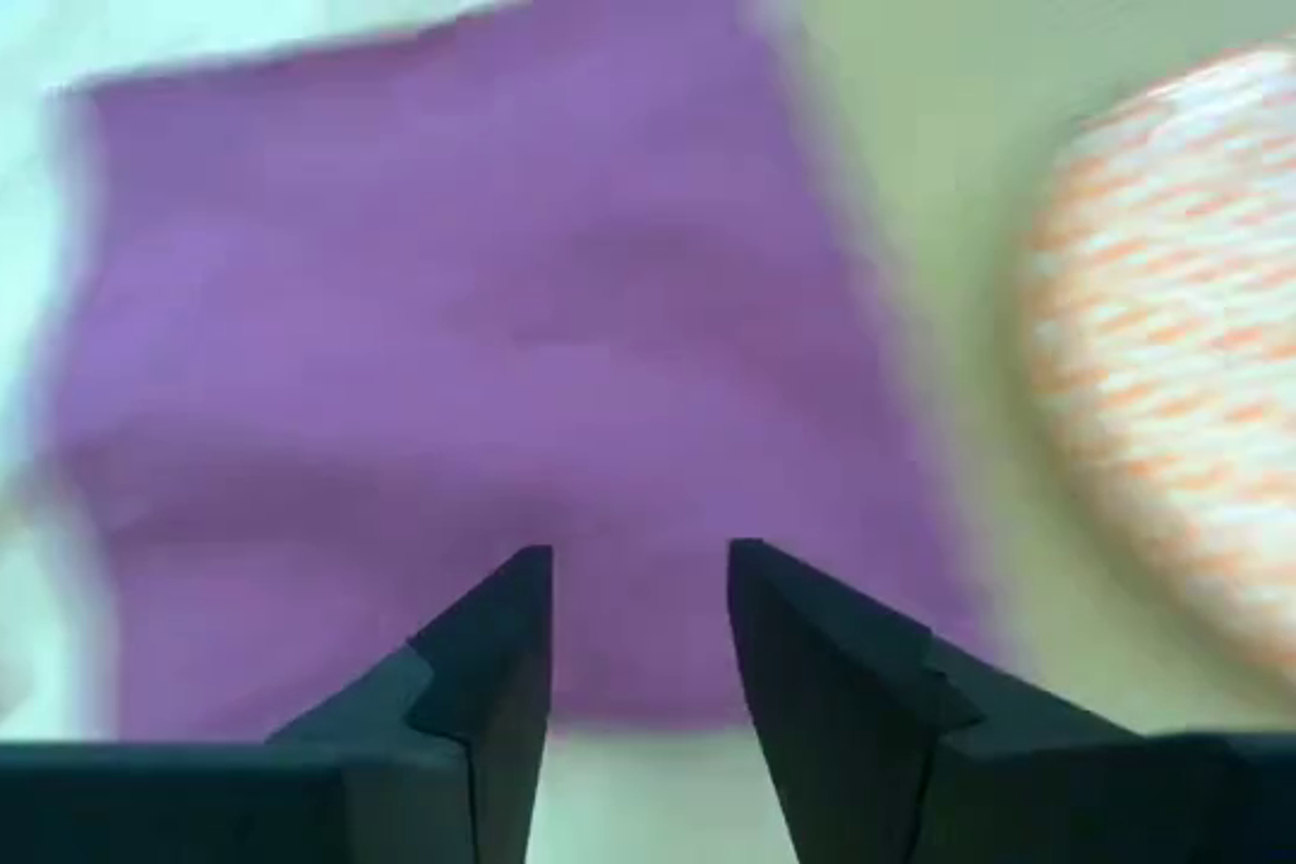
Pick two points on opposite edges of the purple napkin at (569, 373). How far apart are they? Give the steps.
True span ≈ 24.3 cm
Edge pixels: (64, 471), (882, 313)
Apparent span = √((882 - 64)² + (471 - 313)²) = 833 px
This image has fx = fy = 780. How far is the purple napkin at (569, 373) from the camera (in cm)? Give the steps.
Distance from the camera = focal length × true span / apparent span = 780 × 24.3 / 833 = 22.8 cm
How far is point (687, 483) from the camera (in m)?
0.216
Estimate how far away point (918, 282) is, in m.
0.240
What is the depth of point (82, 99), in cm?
26.8
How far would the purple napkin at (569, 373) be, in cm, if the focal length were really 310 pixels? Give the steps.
Distance from the camera = focal length × true span / apparent span = 310 × 24.3 / 833 = 9.0 cm
